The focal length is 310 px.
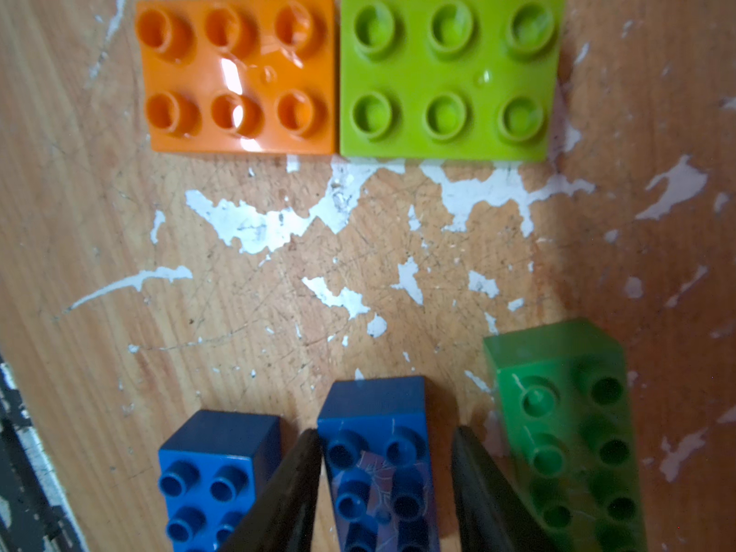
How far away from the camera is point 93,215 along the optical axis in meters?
0.11

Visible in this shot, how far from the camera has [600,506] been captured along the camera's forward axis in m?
0.08

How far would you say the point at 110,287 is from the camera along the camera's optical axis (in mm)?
116

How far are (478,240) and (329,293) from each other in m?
0.05

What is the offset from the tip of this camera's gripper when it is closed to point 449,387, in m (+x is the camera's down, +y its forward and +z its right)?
(-0.014, 0.007, 0.020)

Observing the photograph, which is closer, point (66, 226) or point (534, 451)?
point (534, 451)

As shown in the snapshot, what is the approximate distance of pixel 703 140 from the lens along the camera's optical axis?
0.08m

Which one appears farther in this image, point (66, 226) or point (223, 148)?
point (66, 226)

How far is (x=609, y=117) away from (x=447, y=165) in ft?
0.15

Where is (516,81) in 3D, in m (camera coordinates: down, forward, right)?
(-0.040, 0.065, 0.033)

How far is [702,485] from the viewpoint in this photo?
9.6 cm

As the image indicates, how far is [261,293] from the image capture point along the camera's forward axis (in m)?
0.11

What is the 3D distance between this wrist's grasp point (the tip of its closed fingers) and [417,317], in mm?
38

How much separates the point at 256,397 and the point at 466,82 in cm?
11.3

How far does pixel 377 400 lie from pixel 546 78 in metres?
0.09

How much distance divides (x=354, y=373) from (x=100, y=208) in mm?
100

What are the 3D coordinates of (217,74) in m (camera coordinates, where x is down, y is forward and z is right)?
(-0.045, 0.075, -0.035)

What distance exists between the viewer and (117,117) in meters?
0.10

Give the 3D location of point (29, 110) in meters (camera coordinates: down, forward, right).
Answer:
(-0.050, 0.107, -0.110)

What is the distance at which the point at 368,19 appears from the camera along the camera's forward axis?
0.07 meters

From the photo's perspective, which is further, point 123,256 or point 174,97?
point 123,256

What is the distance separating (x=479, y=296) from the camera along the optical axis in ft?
0.31

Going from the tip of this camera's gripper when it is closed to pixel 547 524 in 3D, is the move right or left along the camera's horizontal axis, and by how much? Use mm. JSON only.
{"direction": "right", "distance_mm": 42}

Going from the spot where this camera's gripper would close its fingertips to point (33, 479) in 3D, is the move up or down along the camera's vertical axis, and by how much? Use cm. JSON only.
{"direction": "down", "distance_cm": 3.3}

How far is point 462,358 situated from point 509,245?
0.121 ft
